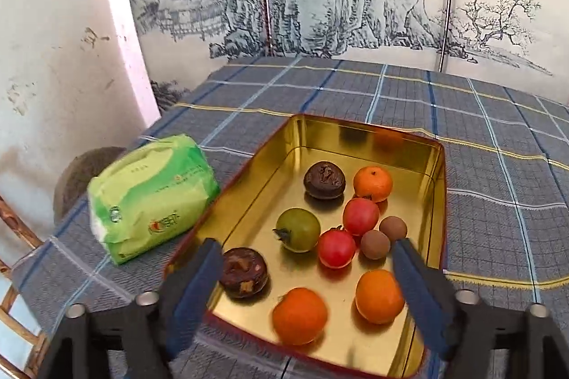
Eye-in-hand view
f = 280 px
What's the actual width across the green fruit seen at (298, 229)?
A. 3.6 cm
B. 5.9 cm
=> A
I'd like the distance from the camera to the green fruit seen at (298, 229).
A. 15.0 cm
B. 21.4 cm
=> B
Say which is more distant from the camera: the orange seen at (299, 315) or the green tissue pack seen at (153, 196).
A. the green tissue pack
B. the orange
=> A
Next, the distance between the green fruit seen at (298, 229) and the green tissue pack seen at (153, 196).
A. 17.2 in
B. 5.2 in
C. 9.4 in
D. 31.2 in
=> B
